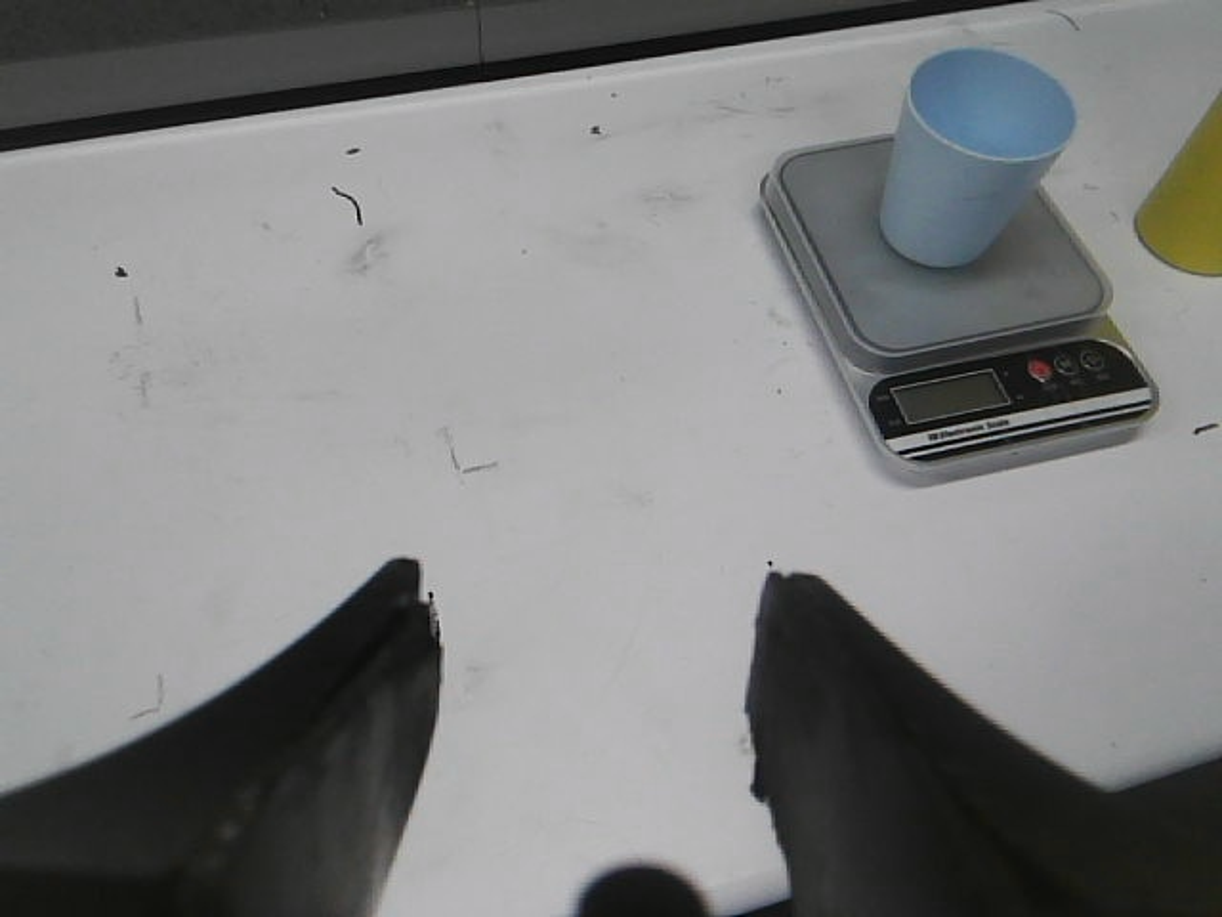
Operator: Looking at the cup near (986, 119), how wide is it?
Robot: 65 millimetres
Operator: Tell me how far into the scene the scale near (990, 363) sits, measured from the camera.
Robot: 464 millimetres
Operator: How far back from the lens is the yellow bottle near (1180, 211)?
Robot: 521 millimetres
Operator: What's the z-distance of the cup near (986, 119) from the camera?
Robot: 453 millimetres
